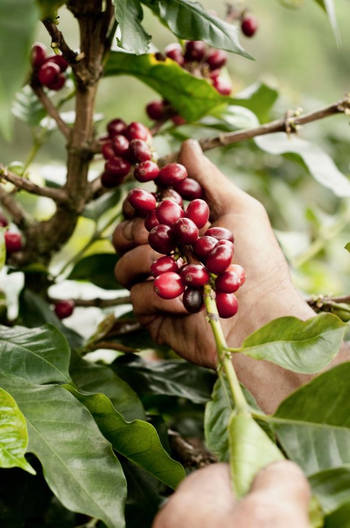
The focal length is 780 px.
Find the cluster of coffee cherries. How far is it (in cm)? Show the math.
Position in the image: (48, 68)
Edge pixels: (34, 44), (61, 87)
Apparent size = √((61 − 34)² + (87 − 44)²) = 51 px
Physical size ≈ 3.2 cm
Depth = focal length × physical size ÷ apparent size = 780 × 3.2 ÷ 51 = 48.9 cm
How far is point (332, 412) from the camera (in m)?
0.34
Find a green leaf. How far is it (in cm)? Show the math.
Position in the image: (168, 83)
Edge pixels: (109, 55), (229, 102)
Apparent size = √((229 − 109)² + (102 − 55)²) = 129 px
Physical size ≈ 8.3 cm
Depth = focal length × physical size ÷ apparent size = 780 × 8.3 ÷ 129 = 50.2 cm
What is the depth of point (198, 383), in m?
0.50
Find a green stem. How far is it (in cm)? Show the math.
Position in the image: (224, 350)
Edge pixels: (205, 285), (242, 410)
Apparent size = √((242 − 205)² + (410 − 285)²) = 130 px
Physical size ≈ 5.9 cm
Depth = focal length × physical size ÷ apparent size = 780 × 5.9 ÷ 130 = 35.4 cm
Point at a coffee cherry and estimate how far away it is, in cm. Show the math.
Position in the image: (220, 257)
Edge pixels: (211, 272), (229, 242)
Apparent size = √((229 − 211)² + (272 − 242)²) = 35 px
Physical size ≈ 1.7 cm
Depth = focal length × physical size ÷ apparent size = 780 × 1.7 ÷ 35 = 37.9 cm
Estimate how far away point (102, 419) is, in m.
0.39
